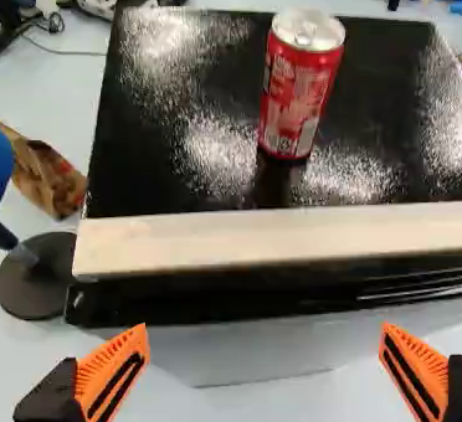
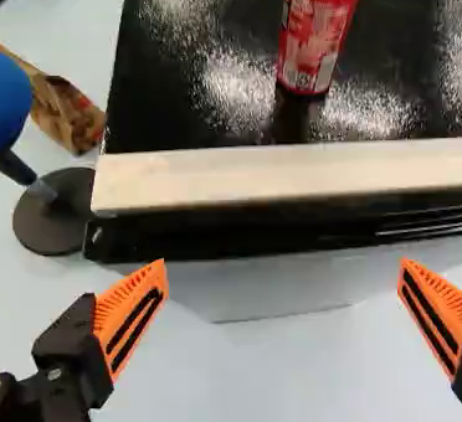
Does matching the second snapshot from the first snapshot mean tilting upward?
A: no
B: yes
A
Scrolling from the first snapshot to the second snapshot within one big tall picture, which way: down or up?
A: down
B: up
A
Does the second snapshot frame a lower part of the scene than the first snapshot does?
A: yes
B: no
A
